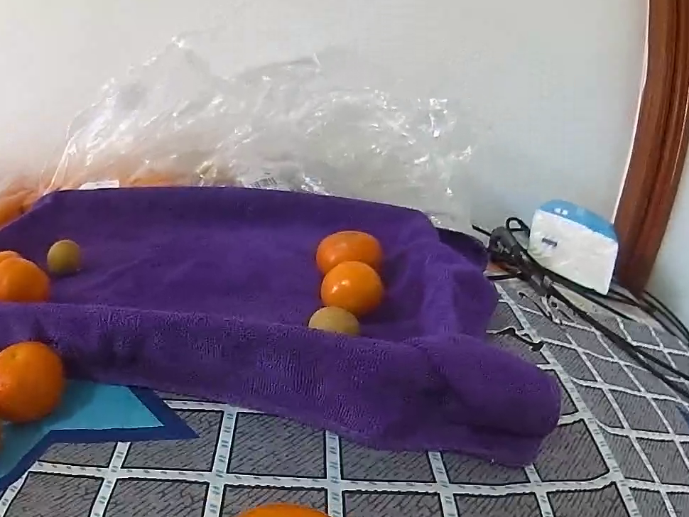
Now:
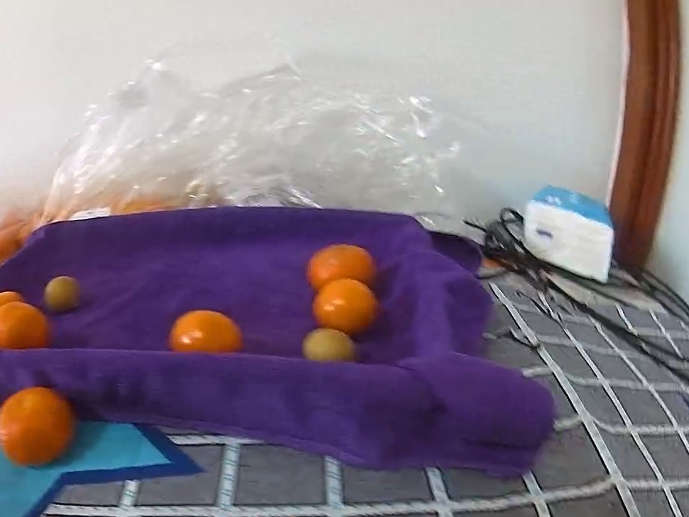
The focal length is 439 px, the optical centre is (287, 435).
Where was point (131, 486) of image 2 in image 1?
[122, 447]
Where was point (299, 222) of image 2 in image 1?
[310, 206]
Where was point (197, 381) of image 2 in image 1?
[199, 343]
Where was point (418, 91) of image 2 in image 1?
[436, 93]
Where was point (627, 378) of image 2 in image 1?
[626, 384]
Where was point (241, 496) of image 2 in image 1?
[236, 463]
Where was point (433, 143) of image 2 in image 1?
[446, 145]
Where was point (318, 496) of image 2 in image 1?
[317, 469]
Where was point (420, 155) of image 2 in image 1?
[432, 156]
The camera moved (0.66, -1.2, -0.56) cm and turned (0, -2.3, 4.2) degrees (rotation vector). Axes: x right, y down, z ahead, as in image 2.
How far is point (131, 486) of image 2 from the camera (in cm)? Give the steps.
Match in image 1: (122, 447)
Lens distortion: too large to triangulate
Depth: about 17.9 cm
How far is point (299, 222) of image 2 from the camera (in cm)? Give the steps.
Match in image 1: (310, 206)
Lens distortion: too large to triangulate
Depth: about 31.4 cm
